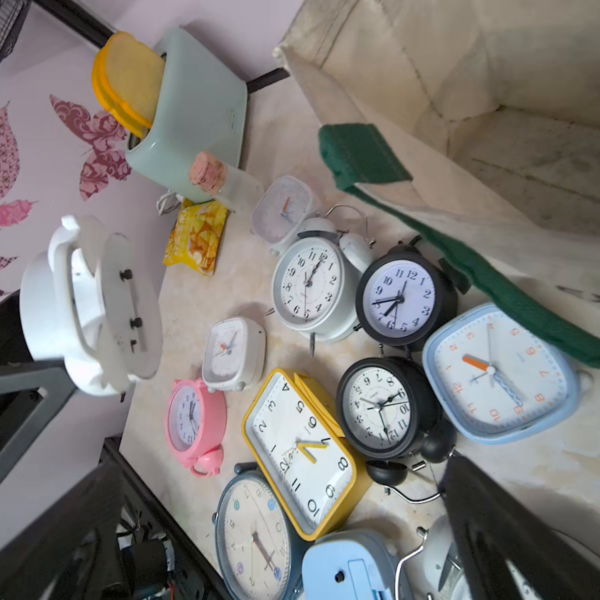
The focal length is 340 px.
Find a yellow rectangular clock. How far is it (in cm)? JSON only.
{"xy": [310, 463], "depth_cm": 35.6}
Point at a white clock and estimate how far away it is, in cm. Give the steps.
Pixel: (233, 363)
Opposite edges: (230, 390), (238, 317)
Size in the image = √((238 - 230)² + (390 - 317)²) = 73 px
True size ≈ 9.4 cm
Depth = focal length · true size / size in the image = 340 · 9.4 / 73 = 43.8 cm
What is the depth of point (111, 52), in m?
0.466
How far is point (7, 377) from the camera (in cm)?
16.5
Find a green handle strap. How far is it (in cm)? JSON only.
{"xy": [360, 159], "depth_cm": 16.1}
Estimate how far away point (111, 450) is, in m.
0.702
